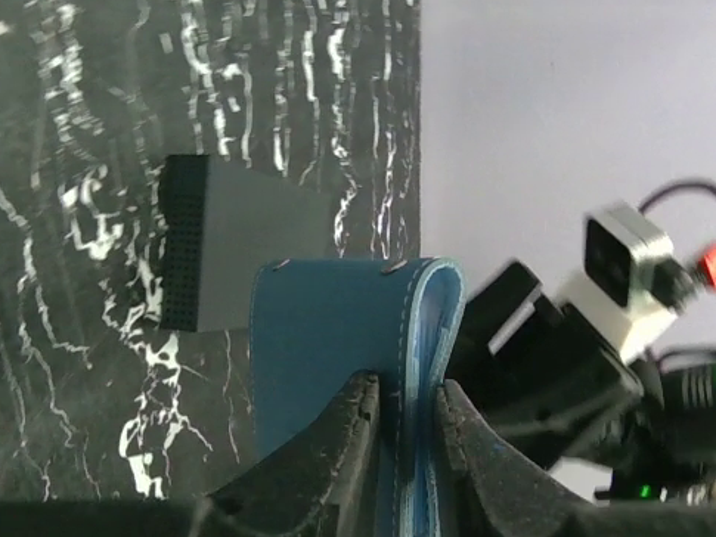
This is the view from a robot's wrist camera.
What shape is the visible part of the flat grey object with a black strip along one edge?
Four-sided, with a slanted edge
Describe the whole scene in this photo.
A gripper with dark fingers holds a blue, folded item with stitched edges above a dark surface with white marble-like veins. A flat grey object with a black strip lies on that surface. A plain pale area and some blurry black and white robotic equipment are on the right.
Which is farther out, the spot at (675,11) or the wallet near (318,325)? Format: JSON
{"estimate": "spot at (675,11)"}
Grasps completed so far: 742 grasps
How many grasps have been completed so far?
So far, 742 grasps have been completed.
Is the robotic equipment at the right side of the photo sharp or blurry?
Blurry
